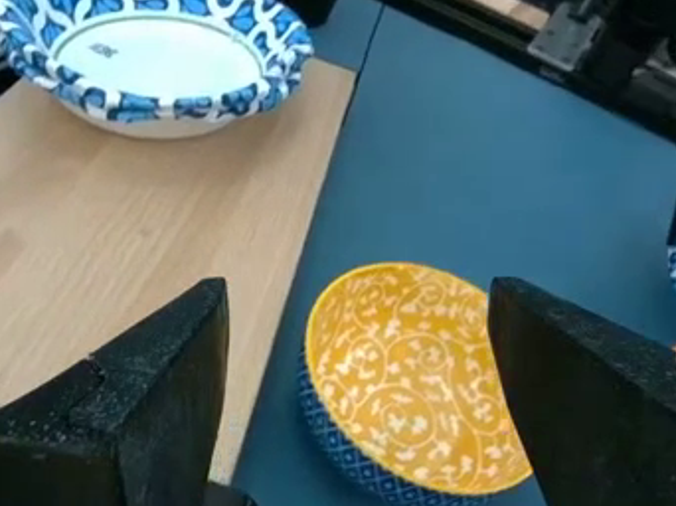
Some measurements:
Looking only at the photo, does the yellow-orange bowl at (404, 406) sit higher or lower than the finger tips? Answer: lower
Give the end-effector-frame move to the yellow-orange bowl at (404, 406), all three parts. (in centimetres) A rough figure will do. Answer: right 4; down 16; forward 17
